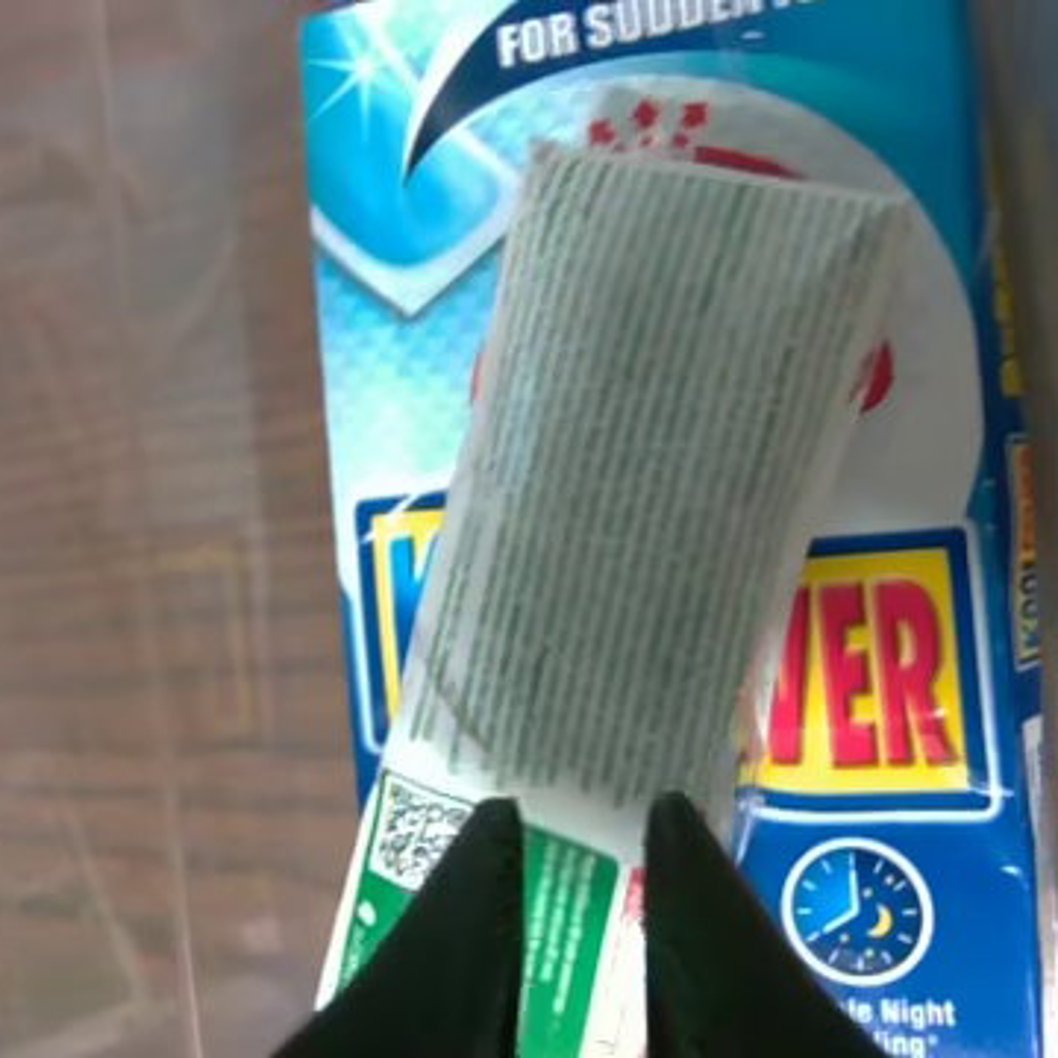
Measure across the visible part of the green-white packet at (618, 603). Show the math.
Real size ≈ 4.3 cm
Opposite edges: (437, 558), (776, 643)
Size in the image = √((776 − 437)² + (643 − 558)²) = 349 px
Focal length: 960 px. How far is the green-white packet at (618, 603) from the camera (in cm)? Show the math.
Depth = focal length × real size / size in the image = 960 × 4.3 / 349 = 11.8 cm
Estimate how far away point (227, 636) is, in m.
0.197
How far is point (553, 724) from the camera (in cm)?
11.2
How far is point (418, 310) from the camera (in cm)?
15.0
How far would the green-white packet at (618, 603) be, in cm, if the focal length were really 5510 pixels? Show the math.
Depth = focal length × real size / size in the image = 5510 × 4.3 / 349 = 67.9 cm
